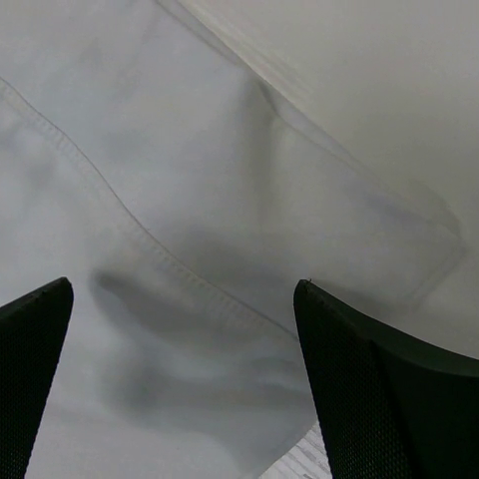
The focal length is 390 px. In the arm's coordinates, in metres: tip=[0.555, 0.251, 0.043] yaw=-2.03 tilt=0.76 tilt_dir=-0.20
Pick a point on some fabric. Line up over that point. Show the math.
Fabric: at (76, 140)
Where the gripper would land: (194, 275)
Offset right in the picture ≈ -0.053 m
Offset up in the picture ≈ 0.057 m
Picture right, in the arm's axes = (cos(yaw), sin(yaw)) = (cos(-2.03), sin(-2.03)) = (-0.443, -0.896)
Picture up, in the arm's axes = (-sin(yaw), cos(yaw)) = (0.896, -0.443)
Move = offset right × picture right + offset up × picture up = -0.053 × (-0.443, -0.896) + 0.057 × (0.896, -0.443) = (0.075, 0.022) m
New position = tip + move = (0.555, 0.251) + (0.075, 0.022) = (0.630, 0.273) m
Distance to move = √(0.075² + 0.022²) = 0.078 m
Lined up before moving (within 0.02 m)? 0.078 ≥ 0.02, so no
